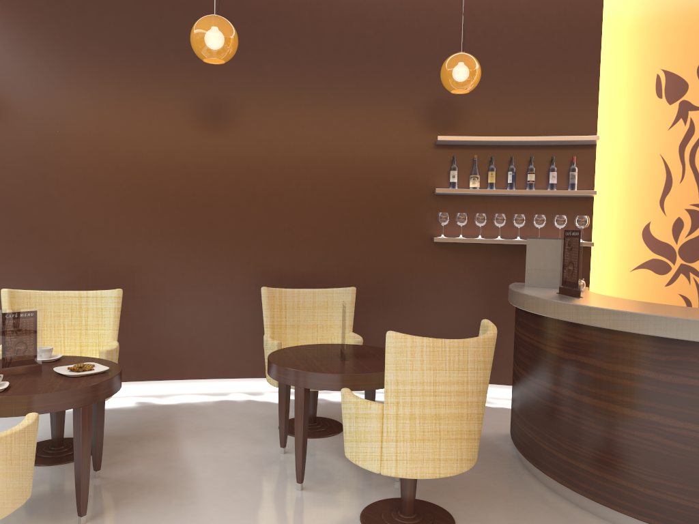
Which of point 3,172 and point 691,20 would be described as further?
point 691,20

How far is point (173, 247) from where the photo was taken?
5.22 meters

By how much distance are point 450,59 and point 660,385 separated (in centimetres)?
268

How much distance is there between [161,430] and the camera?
4284 mm

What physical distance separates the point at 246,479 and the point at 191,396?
184cm

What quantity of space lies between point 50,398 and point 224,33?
232cm

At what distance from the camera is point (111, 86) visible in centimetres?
501

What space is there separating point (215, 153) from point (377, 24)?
1.83 metres

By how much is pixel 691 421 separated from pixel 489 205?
2923mm

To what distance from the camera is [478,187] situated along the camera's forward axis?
526cm

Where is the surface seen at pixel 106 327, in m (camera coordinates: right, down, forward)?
(-1.63, 0.44, 4.05)

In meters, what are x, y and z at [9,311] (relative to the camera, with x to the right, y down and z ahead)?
(-1.69, 0.25, 3.01)

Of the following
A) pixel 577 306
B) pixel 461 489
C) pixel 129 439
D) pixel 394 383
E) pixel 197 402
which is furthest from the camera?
pixel 197 402

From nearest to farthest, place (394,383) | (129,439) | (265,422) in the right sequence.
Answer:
(394,383)
(129,439)
(265,422)

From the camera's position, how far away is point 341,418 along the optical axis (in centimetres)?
467

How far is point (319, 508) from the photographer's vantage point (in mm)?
3149

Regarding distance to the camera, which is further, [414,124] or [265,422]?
[414,124]

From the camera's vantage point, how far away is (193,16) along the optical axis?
515 cm

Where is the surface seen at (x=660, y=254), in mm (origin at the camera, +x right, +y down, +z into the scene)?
(2902, -67, 5650)

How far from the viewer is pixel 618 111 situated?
5.78 metres

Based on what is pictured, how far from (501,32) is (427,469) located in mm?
4045

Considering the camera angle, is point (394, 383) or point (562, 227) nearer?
point (394, 383)

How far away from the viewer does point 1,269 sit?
484 cm
